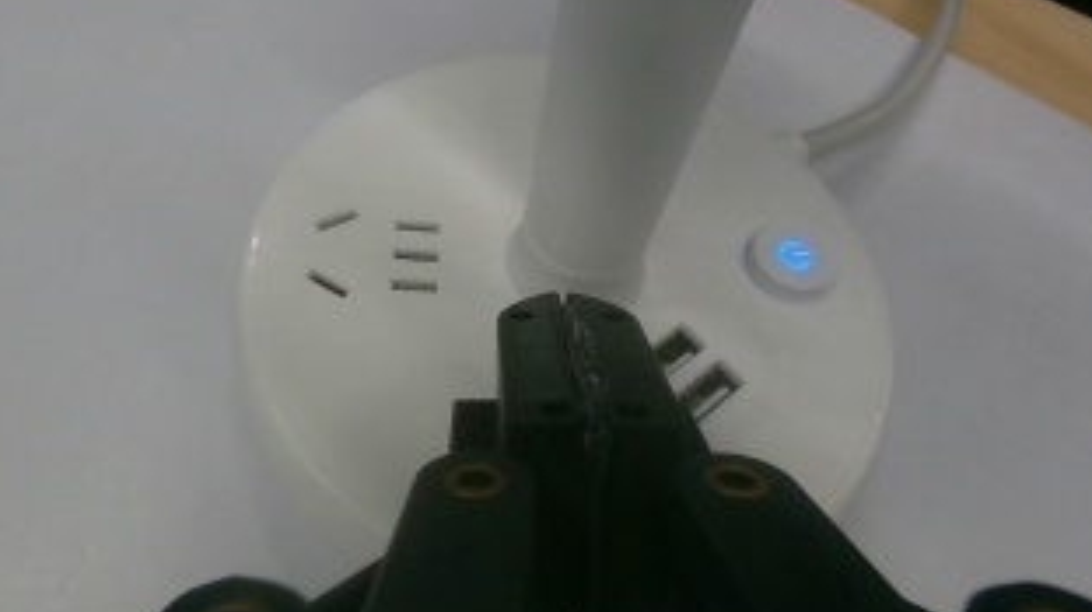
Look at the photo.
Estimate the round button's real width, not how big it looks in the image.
0.016 m
